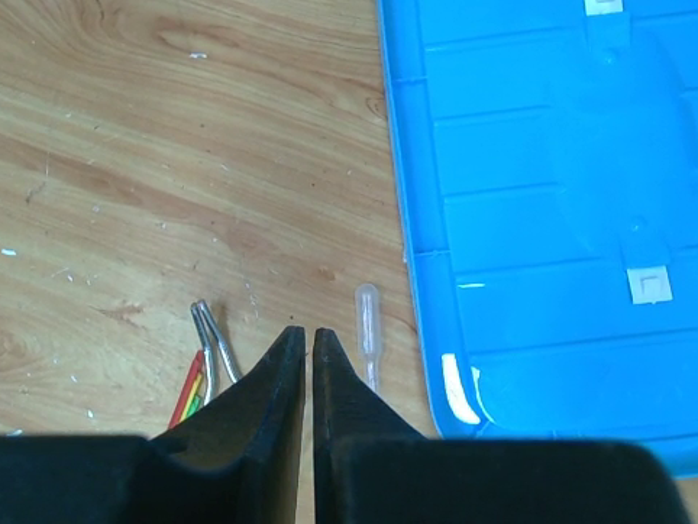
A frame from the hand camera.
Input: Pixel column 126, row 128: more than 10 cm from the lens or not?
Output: yes
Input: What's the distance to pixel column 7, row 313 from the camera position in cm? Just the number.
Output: 30.2
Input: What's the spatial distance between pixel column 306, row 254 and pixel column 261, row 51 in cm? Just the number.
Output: 11.8
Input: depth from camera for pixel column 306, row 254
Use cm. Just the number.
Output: 30.4
